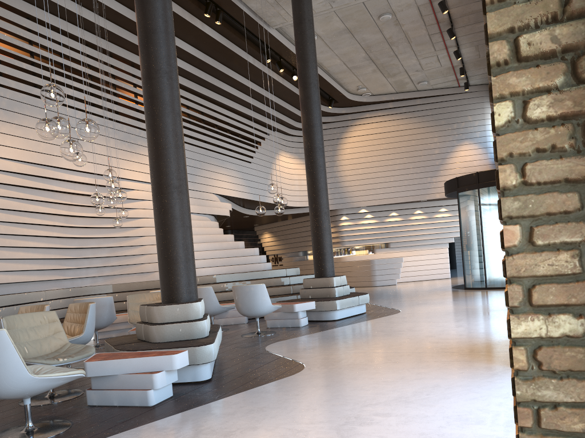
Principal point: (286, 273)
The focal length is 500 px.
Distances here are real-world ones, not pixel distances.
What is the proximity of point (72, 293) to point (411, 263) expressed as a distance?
1202 centimetres

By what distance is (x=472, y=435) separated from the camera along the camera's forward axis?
2713mm

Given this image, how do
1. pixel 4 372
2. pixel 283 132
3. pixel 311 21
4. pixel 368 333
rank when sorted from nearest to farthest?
pixel 4 372
pixel 368 333
pixel 311 21
pixel 283 132

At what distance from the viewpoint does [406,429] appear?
114 inches

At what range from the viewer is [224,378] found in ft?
15.4

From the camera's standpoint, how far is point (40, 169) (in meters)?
7.86

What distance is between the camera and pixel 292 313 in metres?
8.02

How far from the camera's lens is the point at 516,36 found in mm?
1436

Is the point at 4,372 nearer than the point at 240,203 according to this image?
Yes

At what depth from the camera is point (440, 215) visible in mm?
17336

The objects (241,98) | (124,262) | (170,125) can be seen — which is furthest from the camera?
(241,98)

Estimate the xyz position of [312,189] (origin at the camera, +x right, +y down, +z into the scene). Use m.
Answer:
(0.46, -1.52, 9.08)

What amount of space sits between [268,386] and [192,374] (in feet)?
2.62

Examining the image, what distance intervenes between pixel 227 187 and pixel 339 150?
5.47m

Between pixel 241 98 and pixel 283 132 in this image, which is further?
pixel 283 132

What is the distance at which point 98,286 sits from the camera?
972 cm

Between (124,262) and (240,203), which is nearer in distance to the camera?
(124,262)

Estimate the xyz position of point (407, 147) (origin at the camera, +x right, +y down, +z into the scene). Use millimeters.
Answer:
(3922, -4092, 16408)

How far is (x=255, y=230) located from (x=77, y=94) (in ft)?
43.2

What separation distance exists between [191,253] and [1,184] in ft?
13.0

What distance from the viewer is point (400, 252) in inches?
703

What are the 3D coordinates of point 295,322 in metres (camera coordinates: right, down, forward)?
(0.13, 0.78, 7.98)

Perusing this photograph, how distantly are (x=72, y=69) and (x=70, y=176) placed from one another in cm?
196
